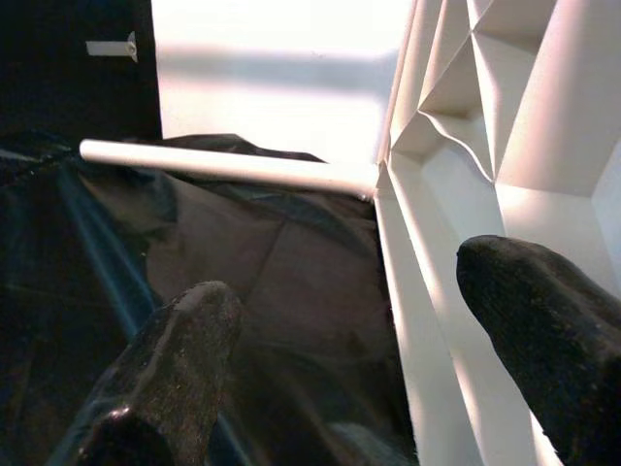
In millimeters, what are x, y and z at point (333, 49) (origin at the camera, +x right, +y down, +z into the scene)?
(31, -263, 577)

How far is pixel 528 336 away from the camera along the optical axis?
7.2cm

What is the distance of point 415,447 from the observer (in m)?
0.213

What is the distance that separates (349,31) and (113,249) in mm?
436

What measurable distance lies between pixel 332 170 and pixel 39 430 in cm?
41.9

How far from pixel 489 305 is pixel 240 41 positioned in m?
0.608

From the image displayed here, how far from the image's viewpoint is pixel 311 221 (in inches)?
19.19

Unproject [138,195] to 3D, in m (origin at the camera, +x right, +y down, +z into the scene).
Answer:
(-0.211, -0.039, 0.475)

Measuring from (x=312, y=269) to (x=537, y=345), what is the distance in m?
0.323

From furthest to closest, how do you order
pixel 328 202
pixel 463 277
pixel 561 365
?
pixel 328 202 > pixel 463 277 > pixel 561 365

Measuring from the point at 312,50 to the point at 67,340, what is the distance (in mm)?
501

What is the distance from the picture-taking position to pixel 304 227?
47.2cm

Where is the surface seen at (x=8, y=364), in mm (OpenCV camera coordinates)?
(-171, 77, 219)

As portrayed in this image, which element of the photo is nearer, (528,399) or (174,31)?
(528,399)

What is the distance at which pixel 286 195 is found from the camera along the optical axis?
53.3 cm

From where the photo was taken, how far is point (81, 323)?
0.259 m

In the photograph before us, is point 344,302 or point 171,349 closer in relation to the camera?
point 171,349

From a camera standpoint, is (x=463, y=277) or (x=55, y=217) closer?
(x=463, y=277)

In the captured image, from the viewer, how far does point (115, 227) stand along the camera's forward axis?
0.390 meters

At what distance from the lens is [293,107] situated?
2.015 feet

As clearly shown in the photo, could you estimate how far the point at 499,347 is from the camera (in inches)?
3.32

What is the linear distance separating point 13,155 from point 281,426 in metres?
0.520

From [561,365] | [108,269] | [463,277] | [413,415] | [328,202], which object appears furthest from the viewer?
[328,202]
